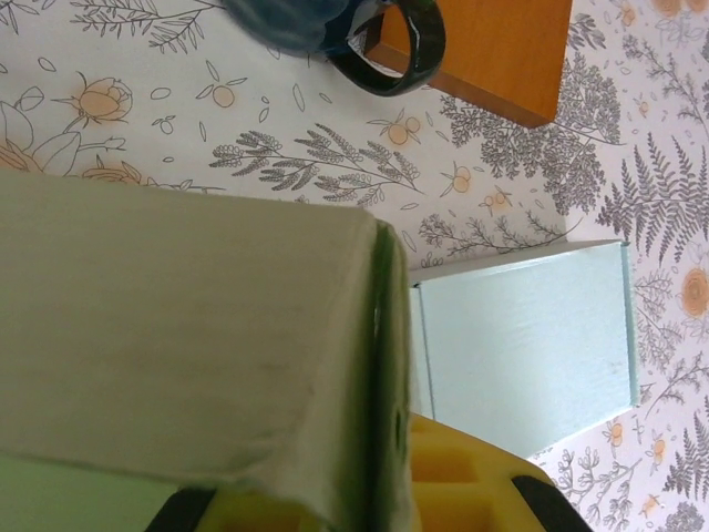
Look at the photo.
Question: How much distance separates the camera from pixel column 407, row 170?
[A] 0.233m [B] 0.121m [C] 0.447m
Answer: A

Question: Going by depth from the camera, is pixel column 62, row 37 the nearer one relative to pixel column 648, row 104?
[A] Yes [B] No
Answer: A

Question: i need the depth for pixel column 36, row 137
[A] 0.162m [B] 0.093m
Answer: A

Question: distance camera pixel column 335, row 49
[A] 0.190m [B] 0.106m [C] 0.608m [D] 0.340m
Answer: A

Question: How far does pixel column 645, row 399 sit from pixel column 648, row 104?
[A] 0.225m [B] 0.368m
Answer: A

